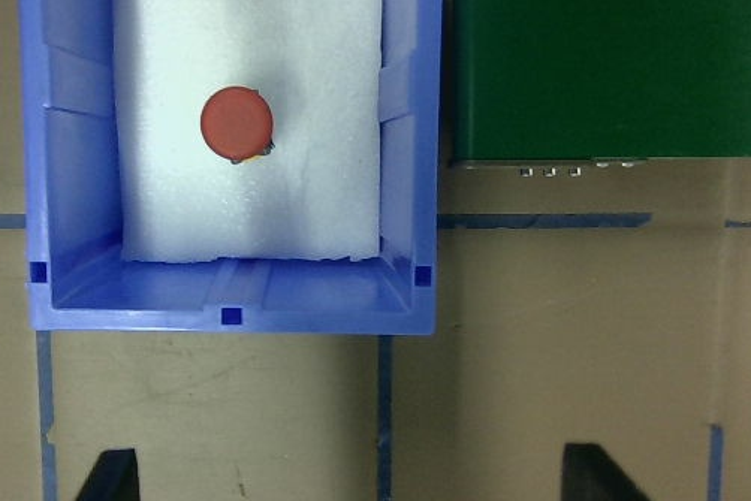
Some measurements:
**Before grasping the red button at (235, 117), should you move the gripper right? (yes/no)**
No

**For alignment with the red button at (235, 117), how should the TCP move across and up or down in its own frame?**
Go 0.043 m left and 0.086 m up.

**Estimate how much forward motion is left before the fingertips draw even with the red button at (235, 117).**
0.208 m in the pointing direction.

